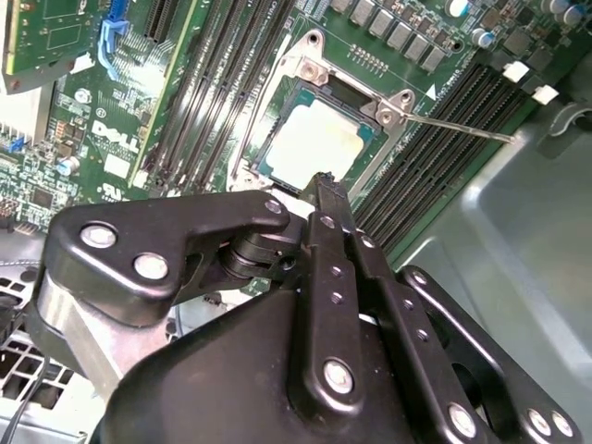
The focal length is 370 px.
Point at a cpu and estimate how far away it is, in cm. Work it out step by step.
Pixel: (314, 142)
Edge pixels: (293, 188), (338, 111)
Span in pixels = √((338 - 293)² + (188 - 111)²) = 89 px
Actual span ≈ 5.0 cm
Depth = focal length × actual span / span in pixels = 370 × 5.0 / 89 = 20.8 cm
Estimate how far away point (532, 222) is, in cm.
17.2
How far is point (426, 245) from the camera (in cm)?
23.1
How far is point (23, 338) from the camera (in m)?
0.25
